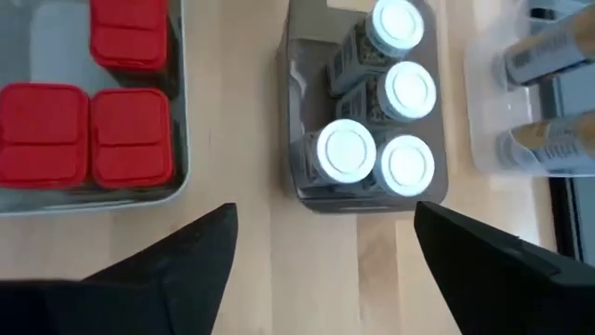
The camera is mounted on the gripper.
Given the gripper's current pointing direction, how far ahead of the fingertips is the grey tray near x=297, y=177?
5.1 inches.
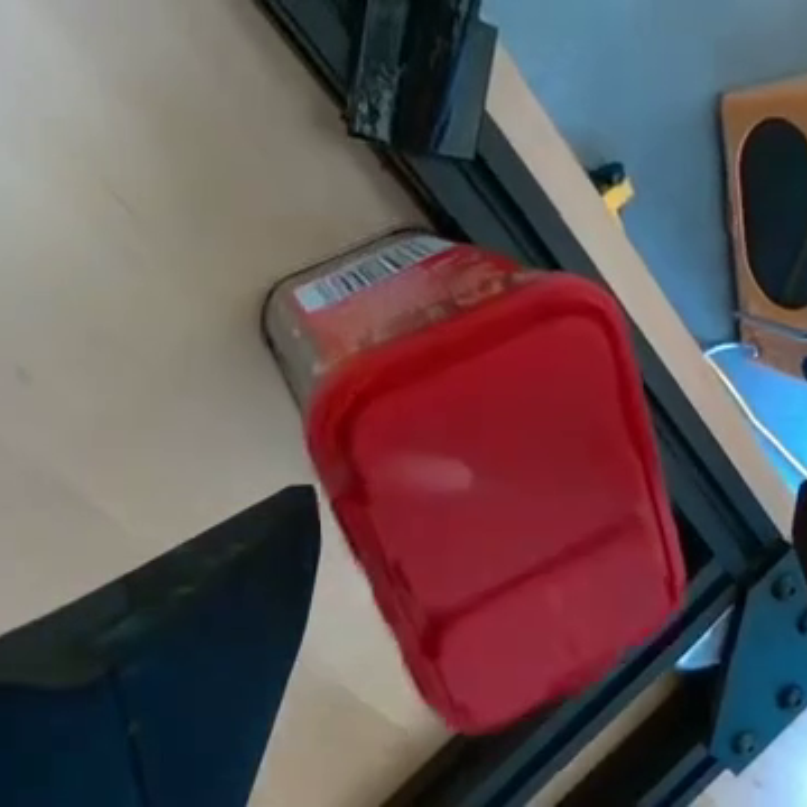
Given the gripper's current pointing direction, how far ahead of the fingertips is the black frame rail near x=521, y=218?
2.7 inches.
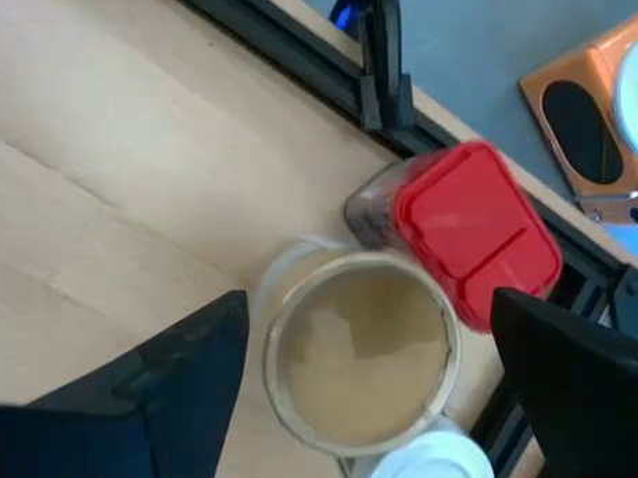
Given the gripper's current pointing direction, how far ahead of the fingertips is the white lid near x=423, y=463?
0.3 inches.
